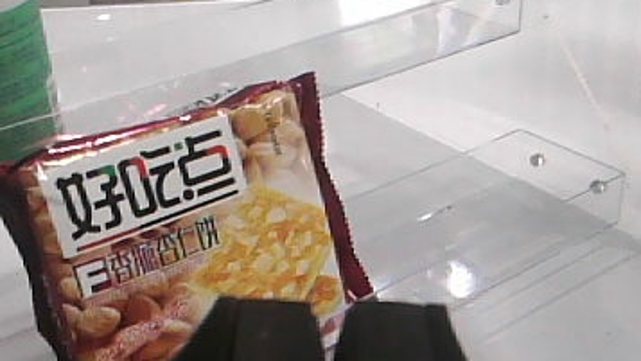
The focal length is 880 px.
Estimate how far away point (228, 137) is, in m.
0.360
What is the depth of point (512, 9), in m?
0.500
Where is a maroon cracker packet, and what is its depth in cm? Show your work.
Position in the image: (144, 221)
Edge pixels: (33, 299), (338, 197)
Size in the image = sqrt((338 - 33)^2 + (299 - 197)^2) = 322 px
Real size ≈ 13.6 cm
Depth = focal length * real size / size in the image = 880 * 13.6 / 322 = 37.2 cm
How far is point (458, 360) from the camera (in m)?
0.101
